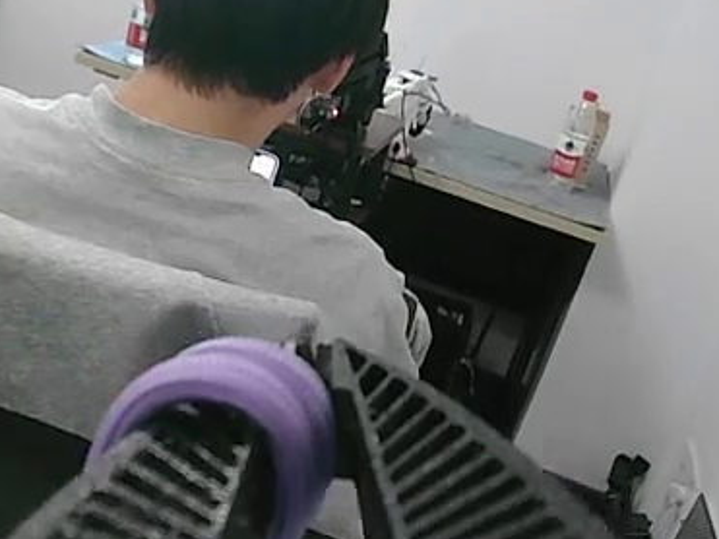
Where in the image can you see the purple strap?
(291, 394)

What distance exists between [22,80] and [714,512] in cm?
185.5

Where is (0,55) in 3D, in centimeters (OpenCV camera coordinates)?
(-91.6, -54.8, 222.4)

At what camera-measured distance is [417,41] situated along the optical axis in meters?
2.026

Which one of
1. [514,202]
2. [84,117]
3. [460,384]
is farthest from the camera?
[460,384]

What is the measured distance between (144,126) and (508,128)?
4.890 ft

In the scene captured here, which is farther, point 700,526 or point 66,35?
point 66,35

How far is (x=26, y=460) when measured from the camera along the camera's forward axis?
634mm

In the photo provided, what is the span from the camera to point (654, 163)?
1.782 m

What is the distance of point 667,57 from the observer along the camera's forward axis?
5.799 feet

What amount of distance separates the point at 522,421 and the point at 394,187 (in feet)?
1.969

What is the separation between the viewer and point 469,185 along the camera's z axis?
5.581ft

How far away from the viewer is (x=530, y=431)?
2000 millimetres

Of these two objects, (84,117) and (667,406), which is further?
(667,406)

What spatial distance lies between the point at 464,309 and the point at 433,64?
1.897 ft

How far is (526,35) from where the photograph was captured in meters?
1.955

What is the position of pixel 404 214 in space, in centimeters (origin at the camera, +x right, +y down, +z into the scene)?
(10.1, -12.5, 198.2)

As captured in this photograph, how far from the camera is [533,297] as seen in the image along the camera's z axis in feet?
6.584
